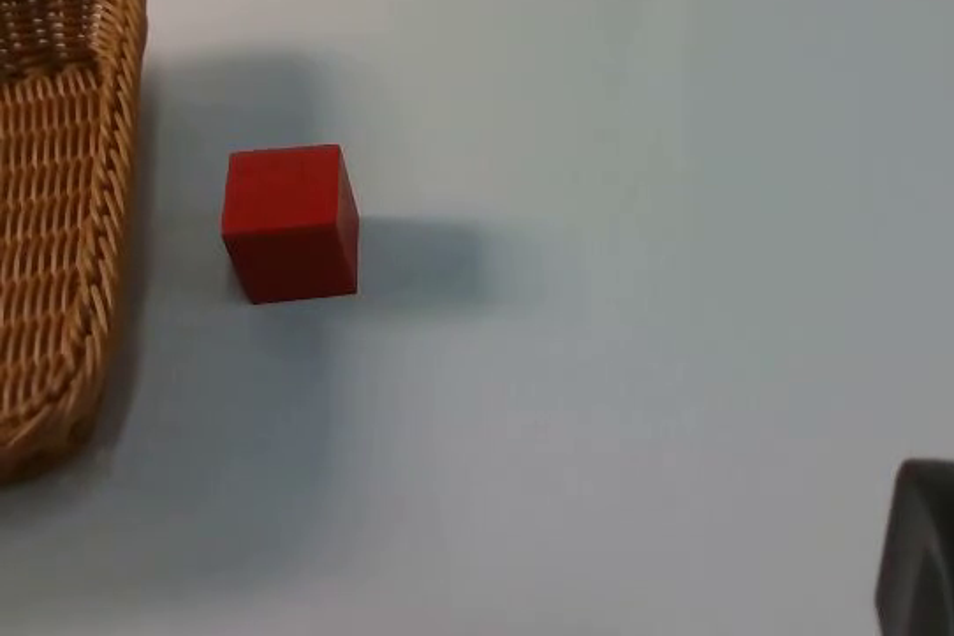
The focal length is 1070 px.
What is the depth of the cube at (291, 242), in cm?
48.9
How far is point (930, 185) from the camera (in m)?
0.529
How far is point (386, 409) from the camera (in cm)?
45.3
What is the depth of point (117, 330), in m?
0.439
